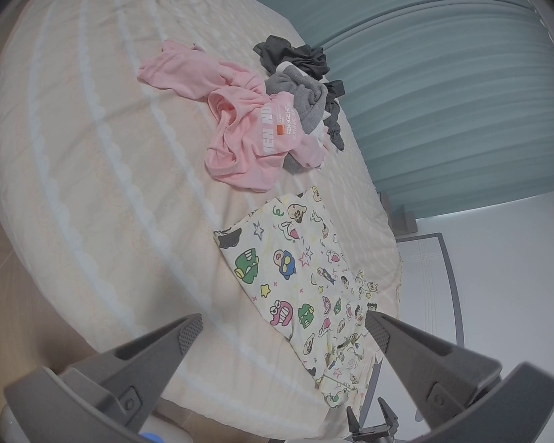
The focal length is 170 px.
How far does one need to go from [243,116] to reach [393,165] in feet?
4.96

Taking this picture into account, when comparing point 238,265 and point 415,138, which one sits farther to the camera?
point 415,138

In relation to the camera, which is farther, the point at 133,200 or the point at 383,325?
the point at 133,200

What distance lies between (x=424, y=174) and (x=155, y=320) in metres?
1.83

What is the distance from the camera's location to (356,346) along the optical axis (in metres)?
0.43

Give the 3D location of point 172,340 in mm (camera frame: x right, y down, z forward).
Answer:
(-48, 53, 61)

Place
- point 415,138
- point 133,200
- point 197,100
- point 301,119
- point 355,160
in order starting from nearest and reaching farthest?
point 133,200 < point 197,100 < point 301,119 < point 355,160 < point 415,138

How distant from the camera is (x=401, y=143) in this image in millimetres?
1155

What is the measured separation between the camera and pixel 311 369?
0.936 feet

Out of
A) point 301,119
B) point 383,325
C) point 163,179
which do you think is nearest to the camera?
point 383,325

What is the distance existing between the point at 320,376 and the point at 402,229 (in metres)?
1.44

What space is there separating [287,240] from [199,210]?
0.508ft

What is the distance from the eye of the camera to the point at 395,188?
1419mm

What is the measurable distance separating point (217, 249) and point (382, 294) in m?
0.68

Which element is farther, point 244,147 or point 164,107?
point 244,147

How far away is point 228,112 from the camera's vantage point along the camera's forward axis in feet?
0.81

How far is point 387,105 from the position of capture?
3.444 ft

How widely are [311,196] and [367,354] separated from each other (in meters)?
0.63

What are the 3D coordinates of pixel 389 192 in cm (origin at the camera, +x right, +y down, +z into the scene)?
(107.3, -29.0, 147.1)

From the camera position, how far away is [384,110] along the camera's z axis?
1081 mm

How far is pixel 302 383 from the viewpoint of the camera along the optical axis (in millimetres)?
267

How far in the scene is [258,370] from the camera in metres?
0.21

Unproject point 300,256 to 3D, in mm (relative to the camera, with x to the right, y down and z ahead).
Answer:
(42, 64, 310)
